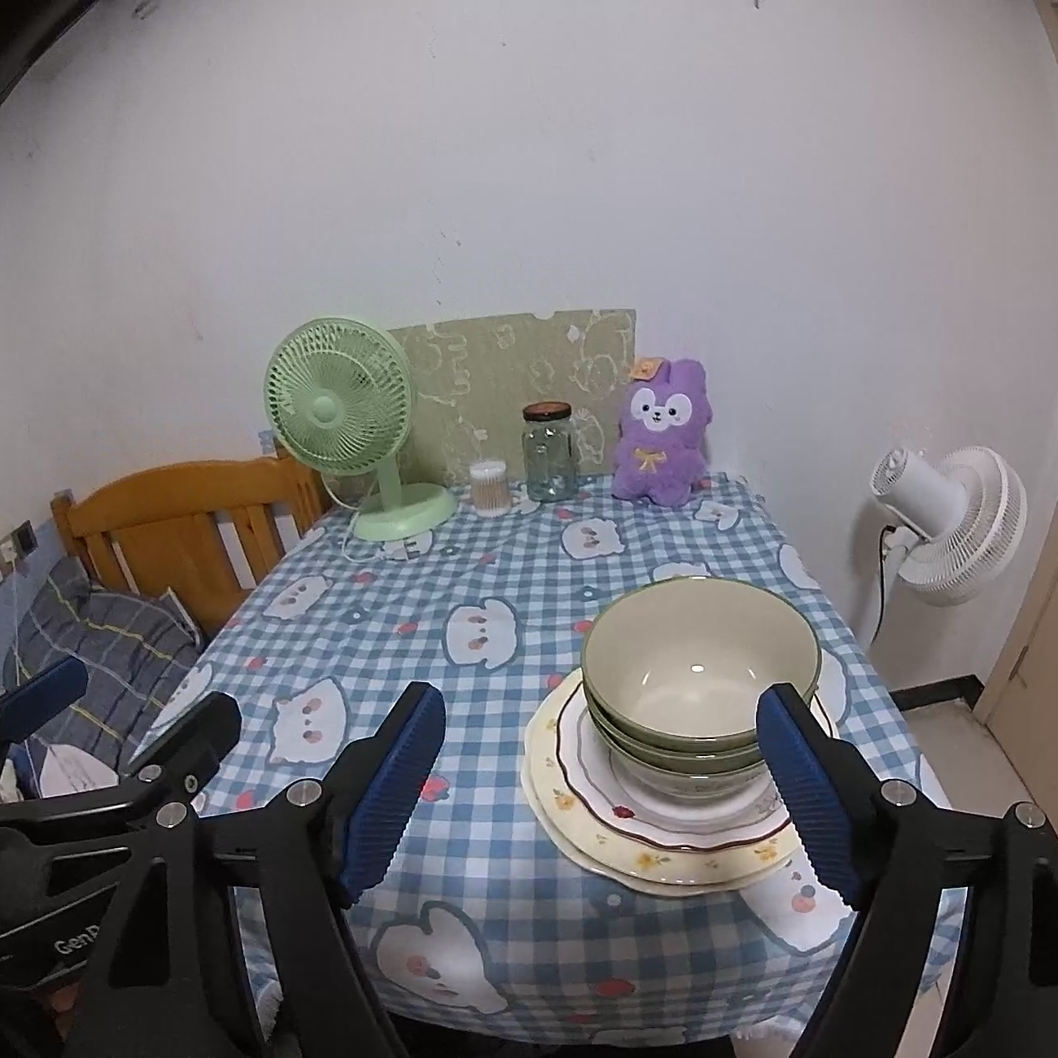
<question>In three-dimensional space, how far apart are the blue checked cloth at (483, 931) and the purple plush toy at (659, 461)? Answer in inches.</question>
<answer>Roughly 24.0 inches.</answer>
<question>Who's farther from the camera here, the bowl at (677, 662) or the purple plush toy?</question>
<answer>I'd go with the purple plush toy.</answer>
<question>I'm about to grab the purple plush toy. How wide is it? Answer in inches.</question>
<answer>That'd be about 4.8 inches.</answer>
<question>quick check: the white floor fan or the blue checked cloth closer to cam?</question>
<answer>The blue checked cloth.</answer>
